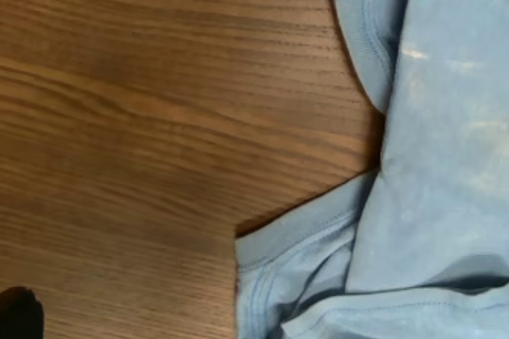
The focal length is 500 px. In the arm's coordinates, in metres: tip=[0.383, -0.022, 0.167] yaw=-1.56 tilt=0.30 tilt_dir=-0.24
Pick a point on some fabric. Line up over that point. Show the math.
Fabric: at (393, 275)
Going straight down, the gripper lands at: (254, 149)
Error right in the picture ≈ 0.072 m
Error up in the picture ≈ -0.064 m
Picture right, in the arm's axes = (cos(yaw), sin(yaw)) = (cos(-1.56), sin(-1.56)) = (0.011, -1.000)
Picture up, in the arm's axes = (-sin(yaw), cos(yaw)) = (1.000, 0.011)
Move = error right × picture right + error up × picture up = 0.072 × (0.011, -1.000) + (-0.064) × (1.000, 0.011) = (-0.063, -0.073) m
Target = tip + move = (0.383, -0.022) + (-0.063, -0.073) = (0.320, -0.095) m
Length of the move = √((-0.063)² + (-0.073)²) = 0.096 m
Lined up already (within 0.02 m)? 0.096 ≥ 0.02, so no
